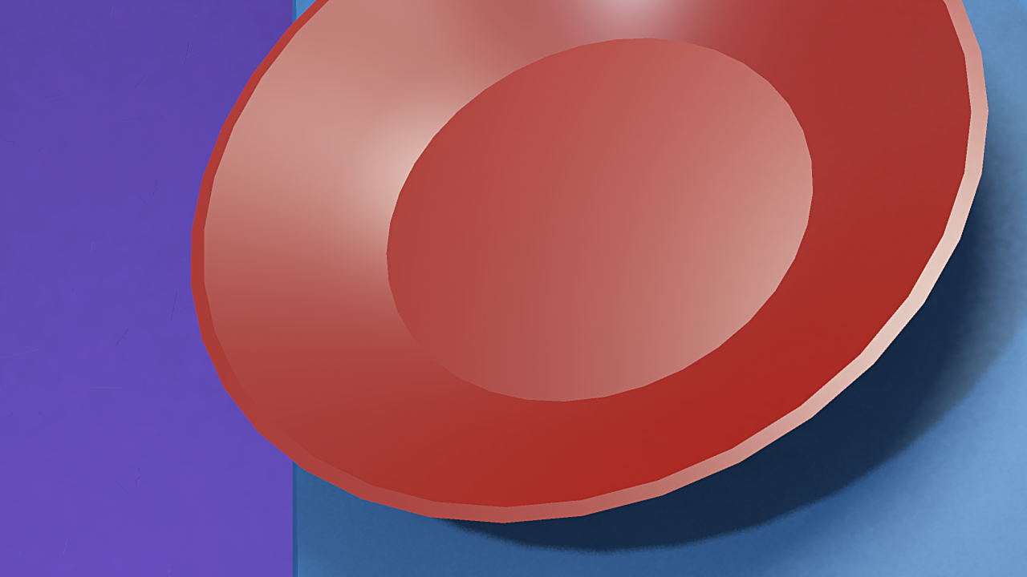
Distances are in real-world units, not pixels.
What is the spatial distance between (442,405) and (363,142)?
0.240 feet

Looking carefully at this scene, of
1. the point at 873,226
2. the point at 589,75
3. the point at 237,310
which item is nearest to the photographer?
the point at 873,226

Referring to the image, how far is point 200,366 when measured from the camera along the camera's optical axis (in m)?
1.439

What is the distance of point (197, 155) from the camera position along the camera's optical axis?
158.2 centimetres

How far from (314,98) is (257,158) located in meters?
0.020

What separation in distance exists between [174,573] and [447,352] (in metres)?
1.041

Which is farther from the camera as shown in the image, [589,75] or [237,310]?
[589,75]

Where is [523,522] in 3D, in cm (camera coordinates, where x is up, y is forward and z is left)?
(-4.4, 32.1, -0.2)

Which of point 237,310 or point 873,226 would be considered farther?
point 237,310

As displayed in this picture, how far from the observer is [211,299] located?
1.129ft

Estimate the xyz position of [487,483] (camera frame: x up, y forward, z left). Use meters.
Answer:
(-0.035, 0.304, 0.005)

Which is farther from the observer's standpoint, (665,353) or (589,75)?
(589,75)

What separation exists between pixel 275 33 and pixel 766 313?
4.497 feet

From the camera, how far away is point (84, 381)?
1.473 metres

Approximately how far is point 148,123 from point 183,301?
0.230 meters

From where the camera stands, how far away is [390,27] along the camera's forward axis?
1.255ft

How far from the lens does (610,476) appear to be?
0.971 ft

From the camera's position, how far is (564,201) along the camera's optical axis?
13.99 inches

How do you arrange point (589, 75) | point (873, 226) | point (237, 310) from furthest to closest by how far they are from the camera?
point (589, 75) → point (237, 310) → point (873, 226)

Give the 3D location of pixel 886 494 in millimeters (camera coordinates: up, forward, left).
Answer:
(-37, 301, -66)

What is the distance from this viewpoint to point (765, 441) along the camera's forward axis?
0.286 metres

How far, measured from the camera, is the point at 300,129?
373 millimetres

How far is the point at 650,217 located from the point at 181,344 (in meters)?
1.159
